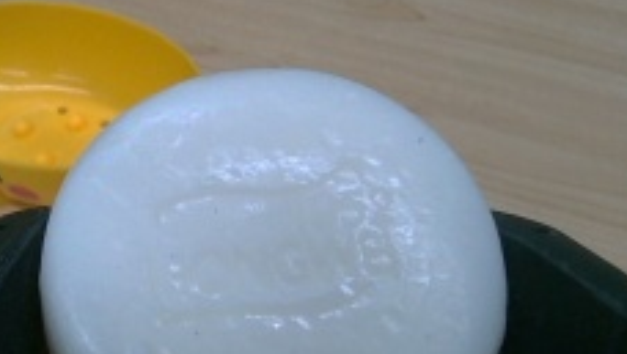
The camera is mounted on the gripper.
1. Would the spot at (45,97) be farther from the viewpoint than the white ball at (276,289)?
Yes
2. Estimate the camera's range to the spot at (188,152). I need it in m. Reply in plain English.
Maybe 0.081 meters.
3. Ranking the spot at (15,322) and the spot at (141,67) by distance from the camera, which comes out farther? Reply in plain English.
The spot at (141,67).
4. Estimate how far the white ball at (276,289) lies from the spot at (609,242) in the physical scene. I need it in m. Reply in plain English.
approx 0.181 meters
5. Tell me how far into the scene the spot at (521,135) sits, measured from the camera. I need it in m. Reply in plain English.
Estimated at 0.255 meters.
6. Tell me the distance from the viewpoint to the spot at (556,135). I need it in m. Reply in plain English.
That's 0.255 meters.
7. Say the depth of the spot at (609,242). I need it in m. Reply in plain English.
Looks like 0.222 meters.
